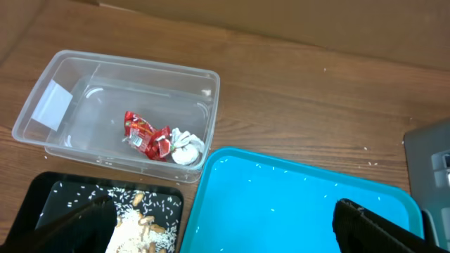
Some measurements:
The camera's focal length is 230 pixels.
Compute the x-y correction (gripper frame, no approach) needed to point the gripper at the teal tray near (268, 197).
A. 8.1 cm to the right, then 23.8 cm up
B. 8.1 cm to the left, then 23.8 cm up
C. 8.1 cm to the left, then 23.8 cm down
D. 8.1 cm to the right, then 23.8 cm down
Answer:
D
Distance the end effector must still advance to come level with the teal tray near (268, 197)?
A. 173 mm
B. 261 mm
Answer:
B
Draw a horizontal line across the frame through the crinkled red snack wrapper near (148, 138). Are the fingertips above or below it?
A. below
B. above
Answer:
A
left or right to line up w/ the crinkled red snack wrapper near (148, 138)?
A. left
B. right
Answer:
A
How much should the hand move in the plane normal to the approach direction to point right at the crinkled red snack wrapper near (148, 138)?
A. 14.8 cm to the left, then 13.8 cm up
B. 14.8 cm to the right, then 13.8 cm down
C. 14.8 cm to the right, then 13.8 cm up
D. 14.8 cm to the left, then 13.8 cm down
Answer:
D
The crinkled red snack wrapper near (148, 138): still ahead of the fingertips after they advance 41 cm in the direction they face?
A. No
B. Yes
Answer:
A
